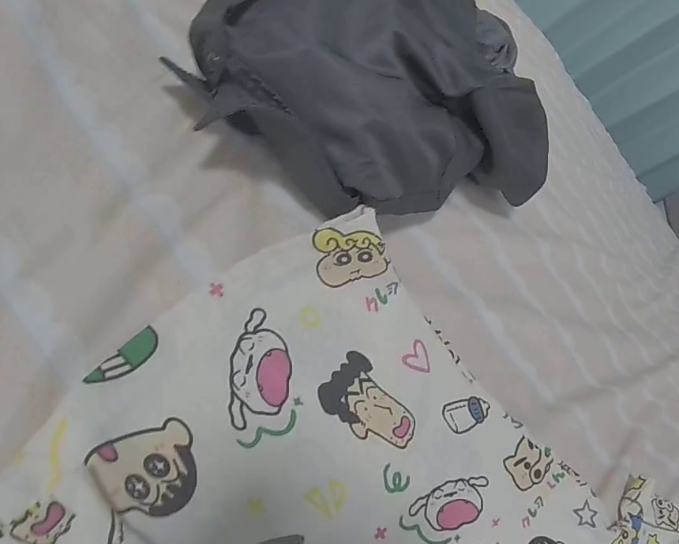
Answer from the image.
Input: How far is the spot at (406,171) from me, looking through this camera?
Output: Looks like 26.2 cm.
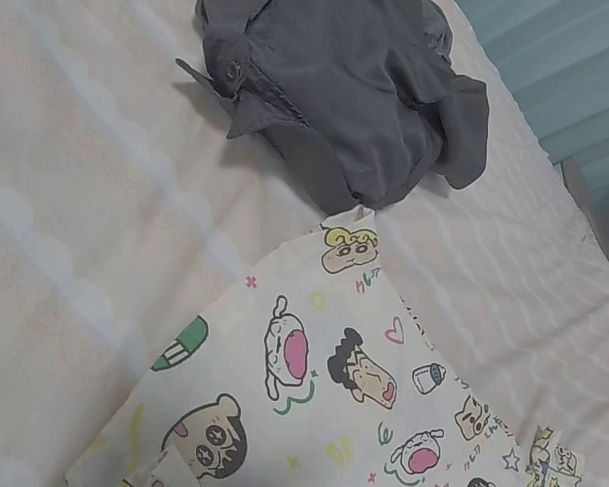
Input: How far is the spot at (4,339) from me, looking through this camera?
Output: Looks like 14.1 cm.
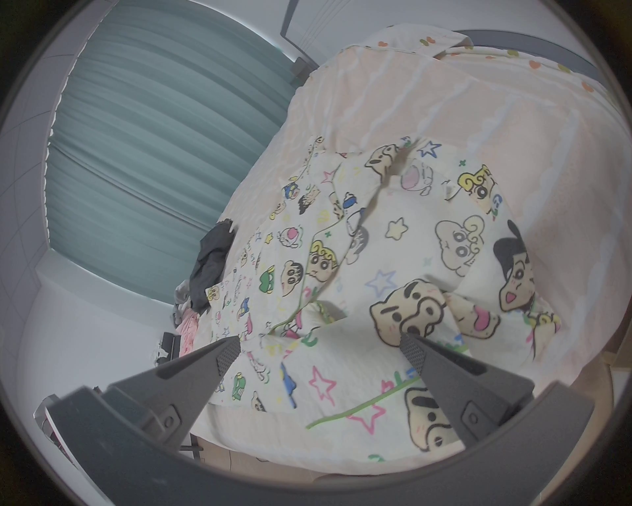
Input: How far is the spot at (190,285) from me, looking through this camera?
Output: Looks like 51.9 cm.
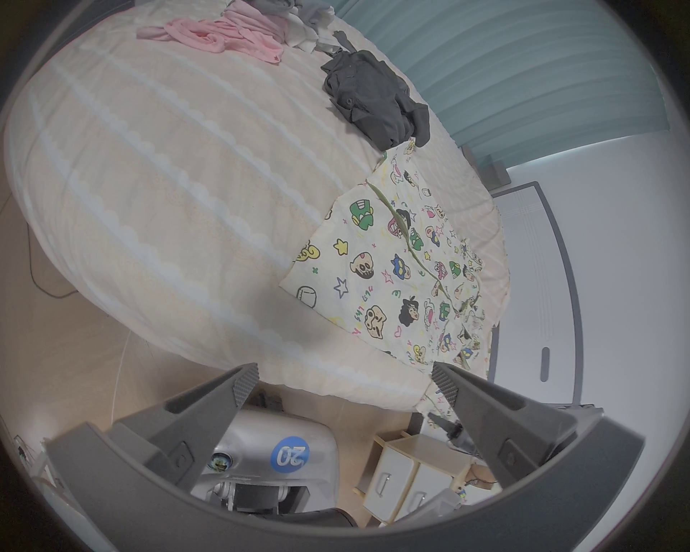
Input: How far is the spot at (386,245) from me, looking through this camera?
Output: Looks like 30.2 cm.
